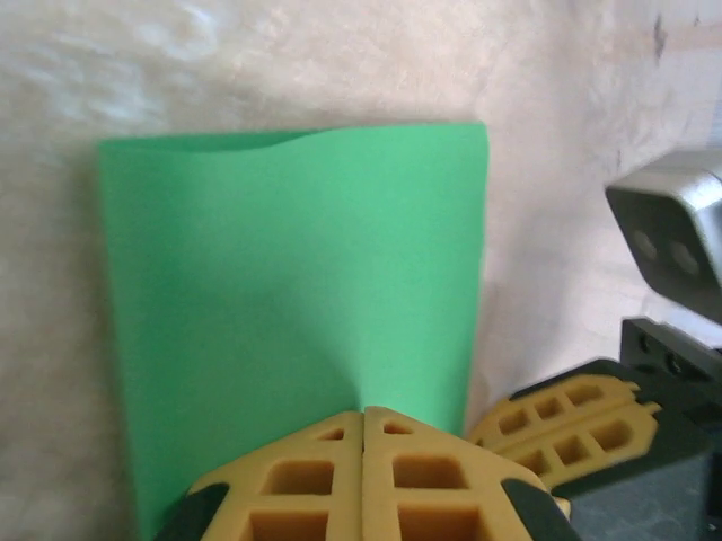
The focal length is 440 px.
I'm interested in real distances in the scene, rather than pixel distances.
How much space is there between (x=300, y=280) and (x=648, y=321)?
14.9 cm

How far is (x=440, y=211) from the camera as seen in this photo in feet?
0.335

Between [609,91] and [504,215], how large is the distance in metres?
0.103

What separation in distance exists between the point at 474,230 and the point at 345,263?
0.049 m

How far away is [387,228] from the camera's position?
8.9 centimetres

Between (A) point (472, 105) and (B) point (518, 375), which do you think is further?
(B) point (518, 375)

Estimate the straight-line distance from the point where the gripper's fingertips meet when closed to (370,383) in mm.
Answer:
9

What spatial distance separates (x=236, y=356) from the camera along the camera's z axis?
0.068 metres

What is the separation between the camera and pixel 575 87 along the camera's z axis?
6.10 inches

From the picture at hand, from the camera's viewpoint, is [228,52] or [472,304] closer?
[228,52]

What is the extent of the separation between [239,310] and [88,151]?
0.029 m

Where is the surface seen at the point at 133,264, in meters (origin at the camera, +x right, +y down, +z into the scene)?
(-0.027, 0.000, 0.053)

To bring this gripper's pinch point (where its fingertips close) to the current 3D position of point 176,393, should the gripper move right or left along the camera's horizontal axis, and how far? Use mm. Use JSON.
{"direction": "left", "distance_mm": 26}

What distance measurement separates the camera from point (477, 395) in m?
0.145

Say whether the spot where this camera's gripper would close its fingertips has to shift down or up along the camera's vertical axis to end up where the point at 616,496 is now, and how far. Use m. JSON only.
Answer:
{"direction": "down", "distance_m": 0.021}

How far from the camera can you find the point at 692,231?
0.107 meters

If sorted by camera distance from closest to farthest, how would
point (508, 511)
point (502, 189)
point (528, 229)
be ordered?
point (508, 511), point (502, 189), point (528, 229)

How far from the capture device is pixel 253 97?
63 mm

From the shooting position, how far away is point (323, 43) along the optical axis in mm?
70

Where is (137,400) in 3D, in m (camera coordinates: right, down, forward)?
(-0.029, 0.018, 0.058)

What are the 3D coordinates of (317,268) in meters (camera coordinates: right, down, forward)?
(-0.007, 0.000, 0.077)

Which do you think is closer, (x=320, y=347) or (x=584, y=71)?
(x=320, y=347)

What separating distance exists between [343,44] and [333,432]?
0.223 feet

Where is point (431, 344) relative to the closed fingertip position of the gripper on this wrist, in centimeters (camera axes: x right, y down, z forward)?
(1.8, -1.5, 1.9)

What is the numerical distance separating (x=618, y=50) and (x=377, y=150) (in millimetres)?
164

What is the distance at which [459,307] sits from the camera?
0.121 metres

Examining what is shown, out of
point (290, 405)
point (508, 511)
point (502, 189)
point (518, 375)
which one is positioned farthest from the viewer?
point (518, 375)
